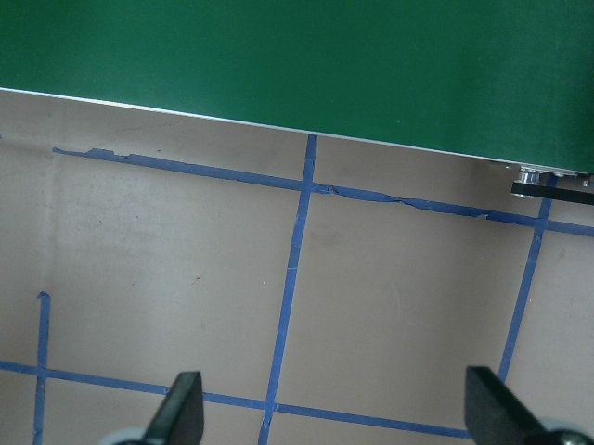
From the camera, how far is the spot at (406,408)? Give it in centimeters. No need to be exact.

The spot at (406,408) sits about 47 cm away.

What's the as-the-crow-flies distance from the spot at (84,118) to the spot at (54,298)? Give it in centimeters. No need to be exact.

I get 19 cm.

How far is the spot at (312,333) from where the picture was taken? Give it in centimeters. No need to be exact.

45 cm, roughly.

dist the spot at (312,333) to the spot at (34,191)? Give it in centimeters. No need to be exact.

~32 cm

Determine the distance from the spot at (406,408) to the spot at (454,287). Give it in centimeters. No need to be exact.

Approximately 14 cm.

